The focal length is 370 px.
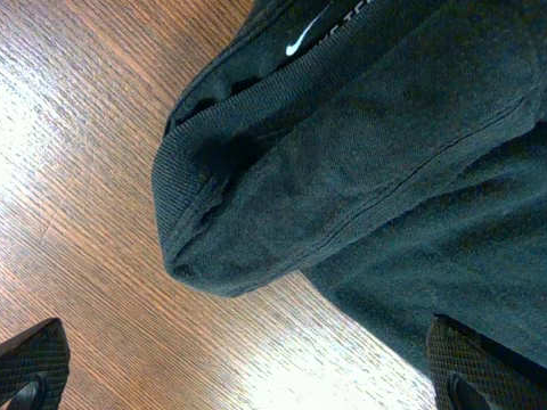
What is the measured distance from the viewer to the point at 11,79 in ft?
0.463

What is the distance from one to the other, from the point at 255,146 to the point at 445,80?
67 mm

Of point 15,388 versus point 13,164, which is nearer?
point 15,388

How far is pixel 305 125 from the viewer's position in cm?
13.5

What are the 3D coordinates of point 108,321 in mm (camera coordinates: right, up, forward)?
(-79, -56, 172)

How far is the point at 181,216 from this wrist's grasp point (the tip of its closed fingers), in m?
0.061

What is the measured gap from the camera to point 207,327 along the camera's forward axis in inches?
6.69

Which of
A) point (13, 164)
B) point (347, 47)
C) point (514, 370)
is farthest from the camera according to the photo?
point (13, 164)

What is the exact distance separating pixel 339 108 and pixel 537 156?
0.234 ft

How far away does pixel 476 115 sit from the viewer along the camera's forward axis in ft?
0.399

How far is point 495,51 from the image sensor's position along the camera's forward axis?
117 mm

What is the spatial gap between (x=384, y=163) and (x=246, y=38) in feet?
0.211

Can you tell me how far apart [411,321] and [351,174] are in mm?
75

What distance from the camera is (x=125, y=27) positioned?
0.133m

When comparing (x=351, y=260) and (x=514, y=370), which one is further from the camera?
(x=351, y=260)

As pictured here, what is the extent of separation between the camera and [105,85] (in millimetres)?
140

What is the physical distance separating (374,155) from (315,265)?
52 millimetres

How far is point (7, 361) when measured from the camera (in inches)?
2.71

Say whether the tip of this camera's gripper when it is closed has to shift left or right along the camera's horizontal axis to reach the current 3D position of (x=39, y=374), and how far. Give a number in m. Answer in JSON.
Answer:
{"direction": "left", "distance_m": 0.045}

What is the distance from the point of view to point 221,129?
0.449ft

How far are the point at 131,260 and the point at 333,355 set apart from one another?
0.101 m

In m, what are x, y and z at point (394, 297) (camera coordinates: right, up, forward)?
(0.050, -0.039, 0.157)

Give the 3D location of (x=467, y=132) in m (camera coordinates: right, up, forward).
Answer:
(0.063, 0.023, 0.124)

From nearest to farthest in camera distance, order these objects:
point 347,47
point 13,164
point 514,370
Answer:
point 514,370, point 347,47, point 13,164

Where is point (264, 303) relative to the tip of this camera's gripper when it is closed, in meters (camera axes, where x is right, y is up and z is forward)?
(0.003, -0.010, 0.069)

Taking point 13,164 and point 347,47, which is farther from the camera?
point 13,164

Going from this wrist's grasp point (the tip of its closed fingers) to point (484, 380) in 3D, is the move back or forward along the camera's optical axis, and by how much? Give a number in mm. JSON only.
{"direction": "back", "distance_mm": 19}
